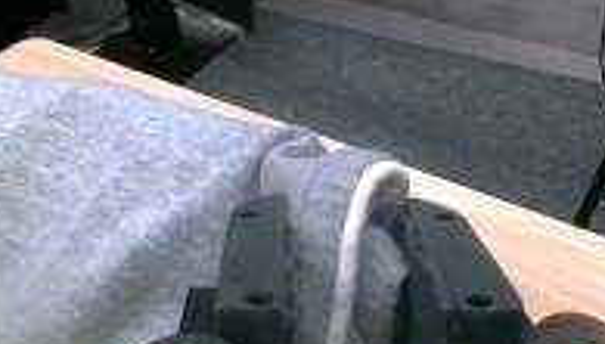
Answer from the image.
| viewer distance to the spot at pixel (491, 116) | 1495 mm. |
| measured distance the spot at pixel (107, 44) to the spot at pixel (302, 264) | 1801 mm. |
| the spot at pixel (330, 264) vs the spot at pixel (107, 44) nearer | The spot at pixel (330, 264). |
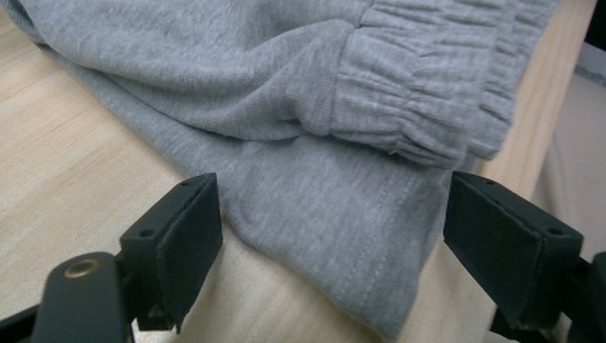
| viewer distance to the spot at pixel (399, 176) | 100 mm. |
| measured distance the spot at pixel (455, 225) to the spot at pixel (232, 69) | 83 mm. |
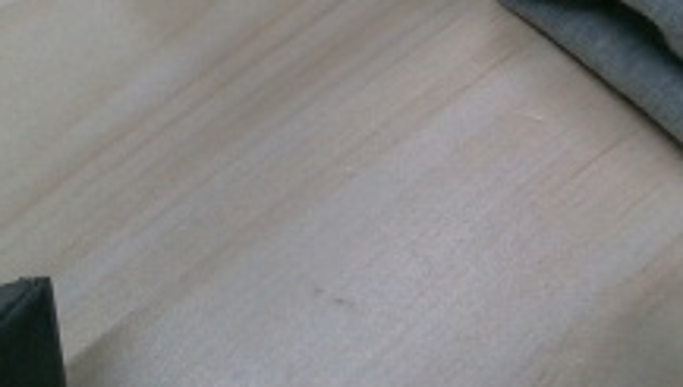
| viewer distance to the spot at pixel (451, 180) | 118 mm. |
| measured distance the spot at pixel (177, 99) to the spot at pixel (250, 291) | 41 mm. |
